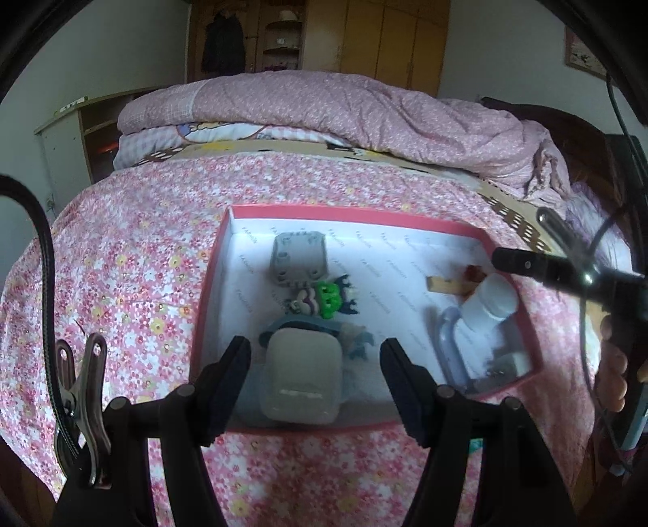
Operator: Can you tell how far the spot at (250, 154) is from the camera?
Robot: The camera is separated from the spot at (250, 154) by 426mm.
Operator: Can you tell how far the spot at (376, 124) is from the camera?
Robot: The camera is separated from the spot at (376, 124) by 584mm.
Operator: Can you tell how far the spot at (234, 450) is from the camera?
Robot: The camera is separated from the spot at (234, 450) by 121mm.
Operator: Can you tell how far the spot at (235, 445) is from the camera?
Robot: The camera is separated from the spot at (235, 445) by 123mm.
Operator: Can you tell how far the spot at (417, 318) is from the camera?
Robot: The camera is separated from the spot at (417, 318) by 194mm.
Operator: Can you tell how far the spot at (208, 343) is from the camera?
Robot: The camera is separated from the spot at (208, 343) by 149mm.
